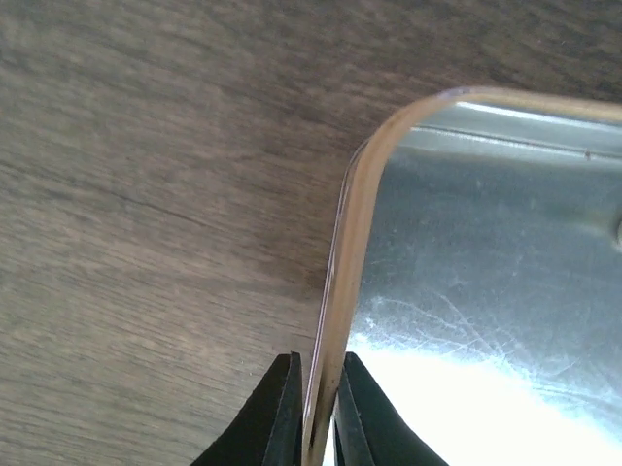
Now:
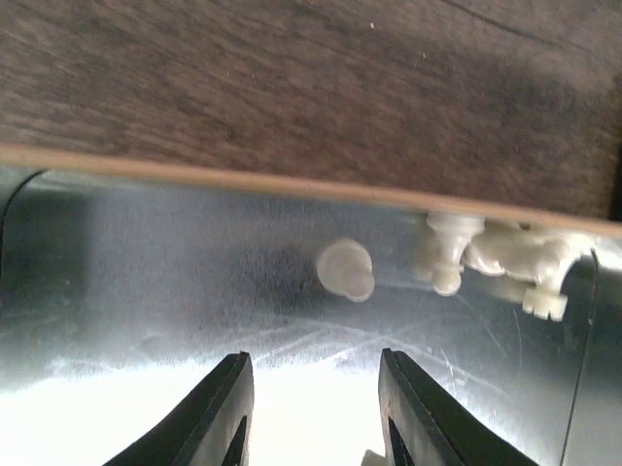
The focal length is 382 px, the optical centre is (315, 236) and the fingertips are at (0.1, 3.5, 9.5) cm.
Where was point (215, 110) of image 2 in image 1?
[523, 76]
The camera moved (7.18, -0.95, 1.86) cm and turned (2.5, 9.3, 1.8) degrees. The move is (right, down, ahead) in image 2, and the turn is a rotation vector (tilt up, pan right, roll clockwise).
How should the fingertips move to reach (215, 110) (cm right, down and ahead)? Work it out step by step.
Match in image 1: (523, 76)
Lens distortion: small
Without the rotation = (523, 76) rotated by (-2.5, -9.3, -1.8) degrees = (442, 100)
Shift in x = 442 − 215 = 227 px
Pixels from centre = 442 − 315 = 127 px
Depth = (focal length × move right − pixels from centre × move ahead) ÷ shift = (382 × 7.18 − 127 × 1.86) ÷ 227 = (2742.76 − 236.22) ÷ 227 = 2506.54 ÷ 227 = 11.0 cm
Right of the camera = (x − centre x) × depth ÷ focal length = (215 − 315) × 11.0 ÷ 382 = -2.9 cm
Down from the camera = (y − centre y) × depth ÷ focal length = (110 − 236) × 11.0 ÷ 382 = -3.6 cm
Offset = (right, down, depth) − fingertips = (-2.9, -3.6, 11.0) − (0.1, 3.5, 9.5) = (-3.0, -7.1, 1.5) cm
Is that point where the fingertips would close? no
